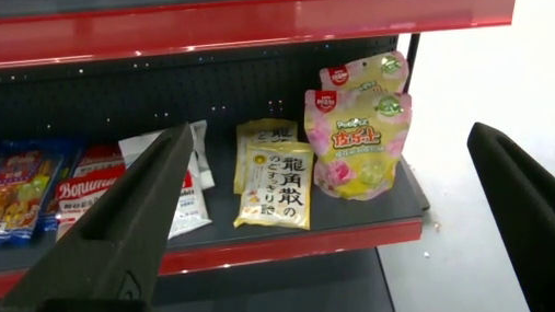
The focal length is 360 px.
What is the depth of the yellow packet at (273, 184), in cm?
67.0
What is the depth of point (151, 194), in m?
0.094
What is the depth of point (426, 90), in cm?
175.7
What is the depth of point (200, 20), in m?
0.311
